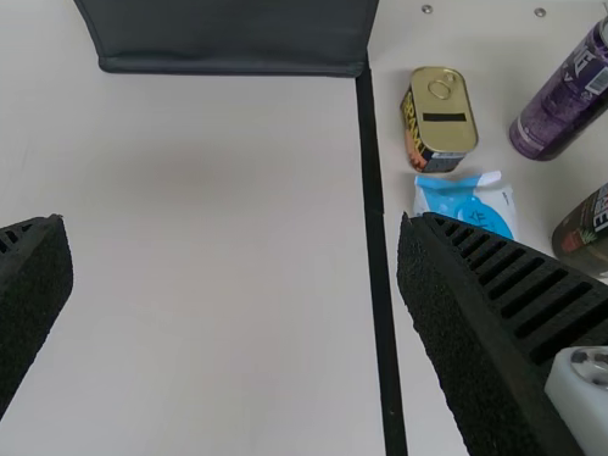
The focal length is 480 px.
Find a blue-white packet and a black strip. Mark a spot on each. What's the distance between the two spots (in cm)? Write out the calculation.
Blue-white packet: at (480, 200), depth: about 42.2 cm
Black strip: at (367, 117), depth: about 52.1 cm
Offset in the image plane: about 12.0 cm
Depth offset = 52.1 - 42.2 = 9.9 cm
Total distance = sqrt(offset in the image plane^2 + depth offset^2) = sqrt(12.0^2 + 9.9^2) = 15.6 cm
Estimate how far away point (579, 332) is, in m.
0.07
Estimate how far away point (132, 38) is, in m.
0.50
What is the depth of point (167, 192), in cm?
47.9
